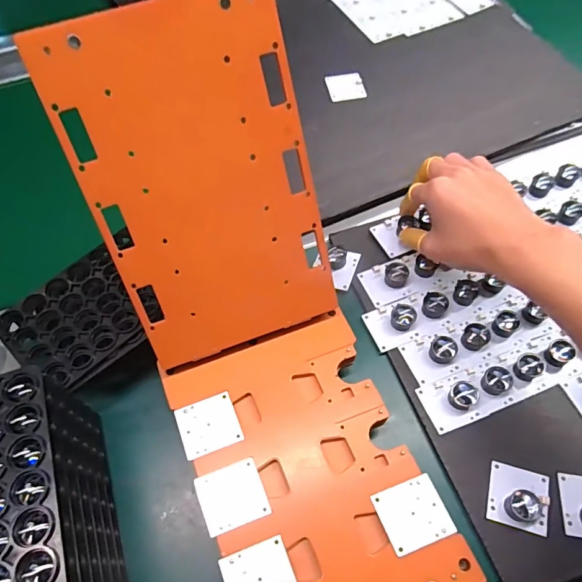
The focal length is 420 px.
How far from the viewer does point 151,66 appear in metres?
0.30

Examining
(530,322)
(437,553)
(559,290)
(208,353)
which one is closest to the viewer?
(437,553)

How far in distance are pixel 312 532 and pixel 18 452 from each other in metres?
0.21

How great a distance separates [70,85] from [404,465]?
13.56 inches

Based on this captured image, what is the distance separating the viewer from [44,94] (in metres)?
0.28

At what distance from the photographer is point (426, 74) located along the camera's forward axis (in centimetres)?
60.4

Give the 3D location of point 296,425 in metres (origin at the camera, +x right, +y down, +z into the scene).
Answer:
(0.004, 0.111, 0.328)

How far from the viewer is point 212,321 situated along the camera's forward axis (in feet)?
1.14

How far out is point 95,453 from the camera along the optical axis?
326 millimetres

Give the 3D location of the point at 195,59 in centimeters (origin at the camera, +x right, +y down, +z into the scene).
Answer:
(-6.4, -14.6, 30.2)

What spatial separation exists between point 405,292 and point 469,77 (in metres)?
0.34

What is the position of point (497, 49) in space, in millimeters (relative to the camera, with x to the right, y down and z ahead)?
(267, -303, 624)

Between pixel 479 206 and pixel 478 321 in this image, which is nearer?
pixel 479 206

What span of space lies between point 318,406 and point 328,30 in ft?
1.80

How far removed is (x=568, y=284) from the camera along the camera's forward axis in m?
0.31

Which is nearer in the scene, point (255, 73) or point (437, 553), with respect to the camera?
point (437, 553)

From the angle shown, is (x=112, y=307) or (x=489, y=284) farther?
(x=489, y=284)

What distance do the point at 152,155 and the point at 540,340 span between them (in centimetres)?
36.4

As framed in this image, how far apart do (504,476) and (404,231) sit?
9.88 inches

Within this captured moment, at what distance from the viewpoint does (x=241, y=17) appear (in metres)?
0.30

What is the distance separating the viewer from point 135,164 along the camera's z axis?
0.30 m

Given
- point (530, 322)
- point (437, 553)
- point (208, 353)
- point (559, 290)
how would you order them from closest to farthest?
1. point (437, 553)
2. point (559, 290)
3. point (208, 353)
4. point (530, 322)

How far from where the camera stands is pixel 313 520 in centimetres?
28.7
